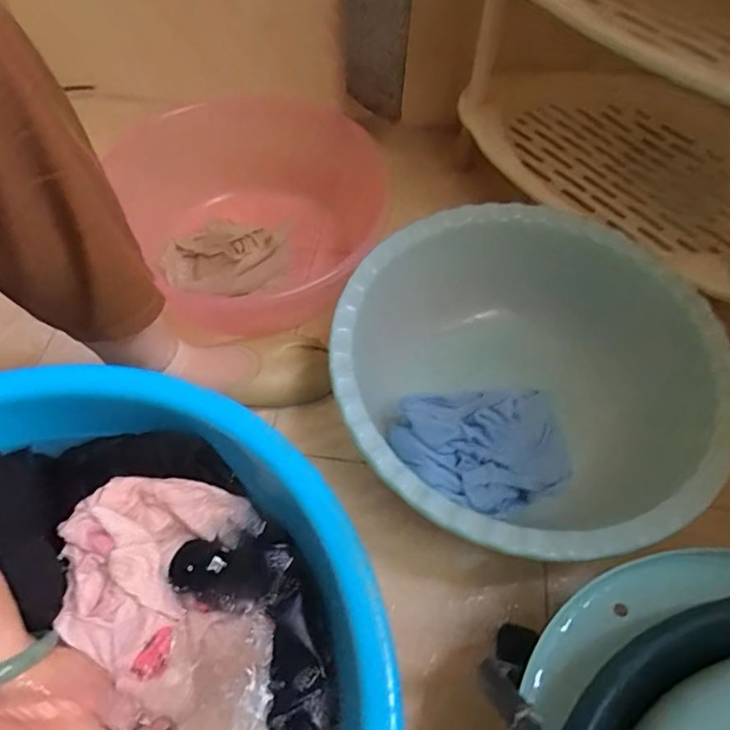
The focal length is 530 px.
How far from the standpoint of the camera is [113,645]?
37.8cm

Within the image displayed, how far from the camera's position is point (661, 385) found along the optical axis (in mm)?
543

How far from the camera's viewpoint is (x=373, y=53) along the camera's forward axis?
2.348 ft

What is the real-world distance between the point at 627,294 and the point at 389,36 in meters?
0.44

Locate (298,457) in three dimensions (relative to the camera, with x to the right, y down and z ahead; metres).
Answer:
(-0.050, 0.069, 0.397)

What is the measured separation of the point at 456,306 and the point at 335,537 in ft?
1.12

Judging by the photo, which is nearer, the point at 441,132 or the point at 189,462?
the point at 189,462

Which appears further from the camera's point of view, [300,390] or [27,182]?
[300,390]

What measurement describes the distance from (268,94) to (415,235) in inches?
15.73

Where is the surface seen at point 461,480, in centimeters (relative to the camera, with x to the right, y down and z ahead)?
(9.0, 10.8, 49.9)

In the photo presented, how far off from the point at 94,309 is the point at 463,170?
70.8 cm

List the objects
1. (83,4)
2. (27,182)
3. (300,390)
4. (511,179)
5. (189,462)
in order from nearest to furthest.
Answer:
(27,182)
(189,462)
(300,390)
(511,179)
(83,4)

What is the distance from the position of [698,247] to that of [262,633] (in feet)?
2.05

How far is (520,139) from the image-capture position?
0.74 metres

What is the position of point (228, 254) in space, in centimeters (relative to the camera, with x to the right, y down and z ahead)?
(-17.6, -14.2, 67.9)

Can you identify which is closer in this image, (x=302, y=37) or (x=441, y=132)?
(x=302, y=37)

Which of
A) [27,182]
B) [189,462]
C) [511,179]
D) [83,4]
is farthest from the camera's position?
[83,4]

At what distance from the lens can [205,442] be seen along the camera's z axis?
0.44 metres

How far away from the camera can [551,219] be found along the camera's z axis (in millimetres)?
599

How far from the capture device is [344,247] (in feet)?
2.48

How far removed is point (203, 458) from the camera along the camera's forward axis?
1.454 feet

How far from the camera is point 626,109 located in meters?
0.76

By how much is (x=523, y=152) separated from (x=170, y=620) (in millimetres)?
692
